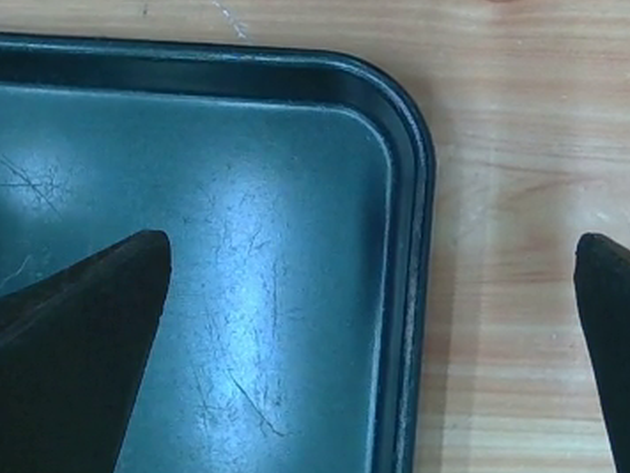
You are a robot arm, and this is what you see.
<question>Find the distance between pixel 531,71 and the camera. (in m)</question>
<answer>Roughly 0.226 m from the viewpoint.</answer>
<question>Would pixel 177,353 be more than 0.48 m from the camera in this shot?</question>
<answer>no</answer>
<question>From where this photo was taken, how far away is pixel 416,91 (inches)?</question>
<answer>Approximately 9.2 in.</answer>
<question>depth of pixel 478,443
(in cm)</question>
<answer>Maybe 24.0 cm.</answer>
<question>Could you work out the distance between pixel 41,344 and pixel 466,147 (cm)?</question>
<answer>Roughly 16.3 cm.</answer>
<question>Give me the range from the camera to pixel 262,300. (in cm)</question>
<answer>I'd estimate 25.1 cm.</answer>
